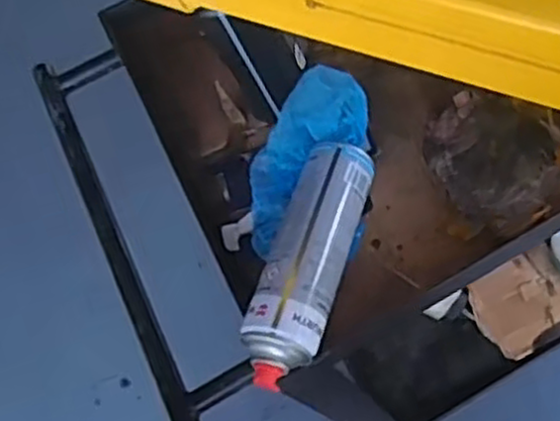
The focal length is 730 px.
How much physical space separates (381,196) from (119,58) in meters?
0.328

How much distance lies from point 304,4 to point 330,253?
0.262m

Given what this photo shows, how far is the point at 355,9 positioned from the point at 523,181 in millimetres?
319

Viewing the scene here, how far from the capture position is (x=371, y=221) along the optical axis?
709 millimetres

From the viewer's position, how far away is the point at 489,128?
0.693m

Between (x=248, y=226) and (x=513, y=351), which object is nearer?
(x=248, y=226)

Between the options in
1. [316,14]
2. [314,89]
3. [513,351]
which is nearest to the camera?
[316,14]

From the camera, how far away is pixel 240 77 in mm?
675

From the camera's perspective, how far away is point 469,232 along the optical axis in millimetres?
672

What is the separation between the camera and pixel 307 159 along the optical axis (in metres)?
0.694

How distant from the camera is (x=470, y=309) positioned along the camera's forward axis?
134.5cm

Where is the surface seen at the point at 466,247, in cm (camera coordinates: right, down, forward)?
(17.6, 3.5, 67.1)

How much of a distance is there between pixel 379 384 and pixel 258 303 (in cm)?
85.0

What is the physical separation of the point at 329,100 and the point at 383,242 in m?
0.144

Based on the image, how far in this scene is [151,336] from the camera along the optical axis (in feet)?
2.347

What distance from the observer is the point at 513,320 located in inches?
51.56

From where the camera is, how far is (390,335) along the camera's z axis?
1.396m

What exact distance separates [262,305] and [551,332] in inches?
34.01

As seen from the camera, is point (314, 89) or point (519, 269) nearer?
point (314, 89)

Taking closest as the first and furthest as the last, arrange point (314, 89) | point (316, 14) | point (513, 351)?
point (316, 14) → point (314, 89) → point (513, 351)

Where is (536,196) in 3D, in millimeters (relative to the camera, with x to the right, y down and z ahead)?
(239, -13, 649)

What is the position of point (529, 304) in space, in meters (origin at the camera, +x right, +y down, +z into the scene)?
(0.467, 0.179, 1.312)
